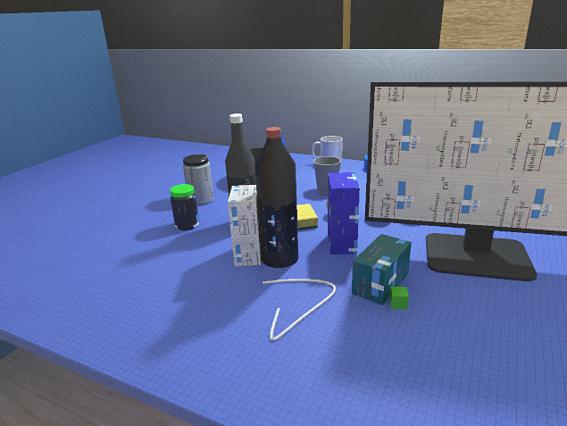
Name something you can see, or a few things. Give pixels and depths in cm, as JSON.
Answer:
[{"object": "cup", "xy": [324, 171], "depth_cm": 129.4}, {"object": "box", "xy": [245, 225], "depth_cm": 95.1}, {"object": "sponge", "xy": [306, 217], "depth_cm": 114.0}]

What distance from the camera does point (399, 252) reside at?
868 mm

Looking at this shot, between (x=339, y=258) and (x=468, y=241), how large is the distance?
295 millimetres

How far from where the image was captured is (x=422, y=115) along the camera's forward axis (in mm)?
883

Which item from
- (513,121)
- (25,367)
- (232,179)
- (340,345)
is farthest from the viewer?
(25,367)

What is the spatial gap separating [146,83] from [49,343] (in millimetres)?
1459

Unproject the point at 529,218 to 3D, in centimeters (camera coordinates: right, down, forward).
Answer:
(52.4, 1.1, 91.8)

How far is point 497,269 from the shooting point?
92.5cm

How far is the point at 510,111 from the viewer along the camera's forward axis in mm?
838

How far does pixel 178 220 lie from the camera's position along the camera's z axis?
1154 mm

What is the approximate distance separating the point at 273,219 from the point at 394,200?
0.280m

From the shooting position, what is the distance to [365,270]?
0.838 metres

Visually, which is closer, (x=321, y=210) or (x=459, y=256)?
(x=459, y=256)

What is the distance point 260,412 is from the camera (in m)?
0.635

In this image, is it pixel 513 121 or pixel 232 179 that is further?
pixel 232 179

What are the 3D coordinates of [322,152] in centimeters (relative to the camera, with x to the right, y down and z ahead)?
(13.9, -21.5, 152.2)

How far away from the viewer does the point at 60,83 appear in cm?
178.4

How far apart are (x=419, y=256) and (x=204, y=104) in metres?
1.236
